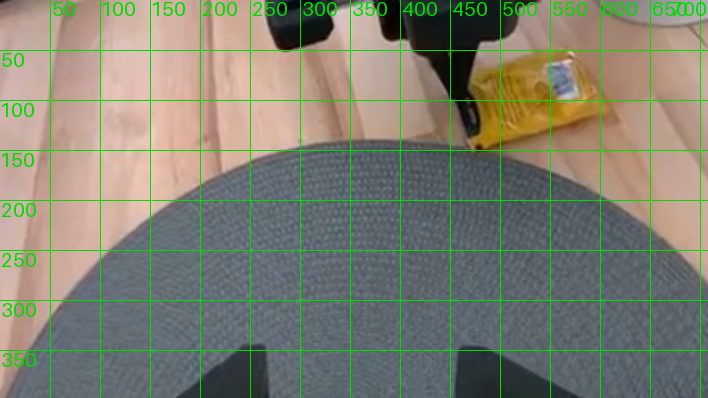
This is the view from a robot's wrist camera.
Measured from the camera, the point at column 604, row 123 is 36.8 centimetres away.
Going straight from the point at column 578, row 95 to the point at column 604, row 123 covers 2.1 centimetres.
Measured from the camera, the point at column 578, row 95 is 37.4 centimetres away.
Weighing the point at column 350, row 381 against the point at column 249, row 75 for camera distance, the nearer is the point at column 350, row 381.
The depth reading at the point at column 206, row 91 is 45.6 centimetres.
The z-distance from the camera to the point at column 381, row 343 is 31.0 centimetres.
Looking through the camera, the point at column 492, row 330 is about 30.4 centimetres away.
